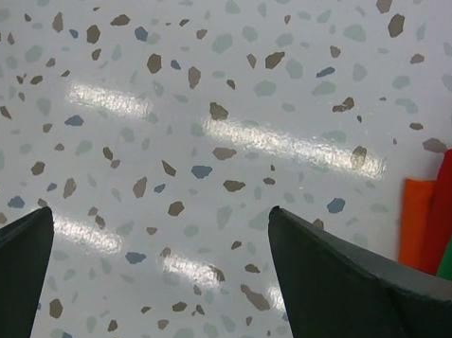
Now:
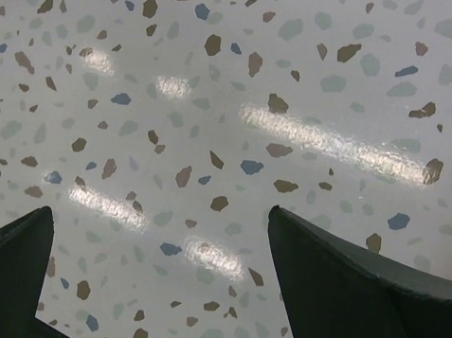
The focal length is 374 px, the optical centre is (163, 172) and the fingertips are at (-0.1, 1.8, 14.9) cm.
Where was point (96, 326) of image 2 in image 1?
out of view
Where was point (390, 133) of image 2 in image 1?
[319, 128]
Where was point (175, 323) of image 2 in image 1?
[147, 328]
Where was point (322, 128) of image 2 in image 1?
[260, 129]
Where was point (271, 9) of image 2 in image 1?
[203, 27]
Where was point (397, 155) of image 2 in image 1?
[327, 146]
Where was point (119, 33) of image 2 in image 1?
[67, 60]
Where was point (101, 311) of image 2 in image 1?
[75, 326]
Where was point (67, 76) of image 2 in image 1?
[21, 104]
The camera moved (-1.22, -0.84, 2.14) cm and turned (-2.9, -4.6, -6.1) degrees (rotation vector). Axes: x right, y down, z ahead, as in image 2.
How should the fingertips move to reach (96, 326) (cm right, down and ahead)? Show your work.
Match in image 1: out of view, so can't triangulate
Depth by eye ≈ 35.4 cm
Right of the camera = (x - centre x) * depth / focal length = (96 - 163) * 35.4 / 374 = -6.3 cm
Down from the camera = (y - centre y) * depth / focal length = (326 - 172) * 35.4 / 374 = 14.6 cm
From the fingertips = (right, down, depth) - fingertips = (-6.3, 14.6, 35.4) - (-0.1, 1.8, 14.9) = (-6.2, 12.8, 20.5) cm
Would closing now pinch that exact spot? no
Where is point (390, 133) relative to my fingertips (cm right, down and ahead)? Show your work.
Match in image 1: (319, 128)
Lens distortion: small, but the parallax is too slight for a reliable depth
Depth by eye ≈ 29.1 cm
Right of the camera ≈ 18.0 cm
Down from the camera ≈ -3.0 cm
From the fingertips = (right, down, depth) - fingertips = (18.0, -3.0, 29.1) - (-0.1, 1.8, 14.9) = (18.1, -4.8, 14.2) cm
Would closing now pinch that exact spot? no
